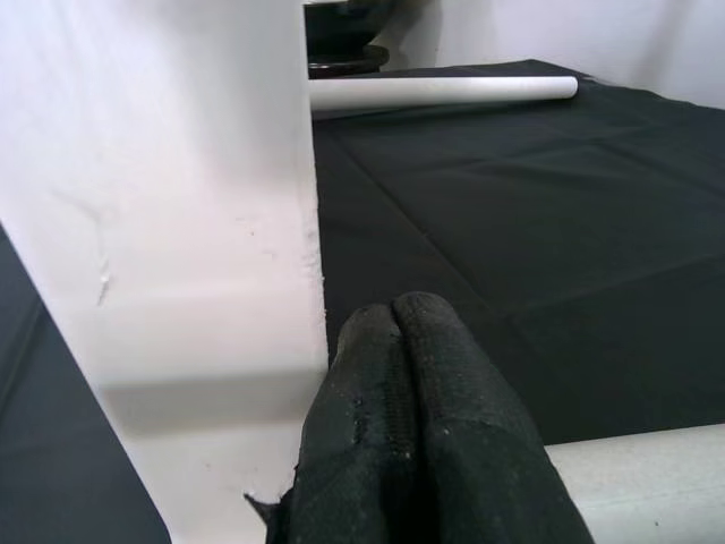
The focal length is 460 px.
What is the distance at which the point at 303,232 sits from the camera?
7.6 cm

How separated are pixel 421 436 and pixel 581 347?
0.228 metres

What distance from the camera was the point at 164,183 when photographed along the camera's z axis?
67mm

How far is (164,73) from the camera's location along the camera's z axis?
63mm

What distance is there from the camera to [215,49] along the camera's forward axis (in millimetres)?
64

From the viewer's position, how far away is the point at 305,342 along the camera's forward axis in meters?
0.084

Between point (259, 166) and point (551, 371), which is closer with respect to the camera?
point (259, 166)

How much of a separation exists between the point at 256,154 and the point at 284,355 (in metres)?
0.036

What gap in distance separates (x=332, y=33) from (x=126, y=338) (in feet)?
3.363

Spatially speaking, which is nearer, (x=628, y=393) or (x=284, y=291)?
(x=284, y=291)

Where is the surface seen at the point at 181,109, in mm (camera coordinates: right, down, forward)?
(-26, -24, 65)

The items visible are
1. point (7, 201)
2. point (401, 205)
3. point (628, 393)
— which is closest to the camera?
point (7, 201)

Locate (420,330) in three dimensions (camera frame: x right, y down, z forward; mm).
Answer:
(9, 9, 75)

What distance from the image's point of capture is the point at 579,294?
302mm

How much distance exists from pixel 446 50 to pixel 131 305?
1.158 meters

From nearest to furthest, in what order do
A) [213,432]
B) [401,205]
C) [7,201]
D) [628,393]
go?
[7,201]
[213,432]
[628,393]
[401,205]

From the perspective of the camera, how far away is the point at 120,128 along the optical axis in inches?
2.50

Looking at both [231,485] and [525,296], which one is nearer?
[231,485]

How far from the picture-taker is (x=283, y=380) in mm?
88

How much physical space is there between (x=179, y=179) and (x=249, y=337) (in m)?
0.029

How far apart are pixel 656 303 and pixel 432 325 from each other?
10.97 inches

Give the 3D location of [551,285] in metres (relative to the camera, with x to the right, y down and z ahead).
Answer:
(0.126, 0.006, 0.311)

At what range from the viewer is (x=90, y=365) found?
0.263 ft
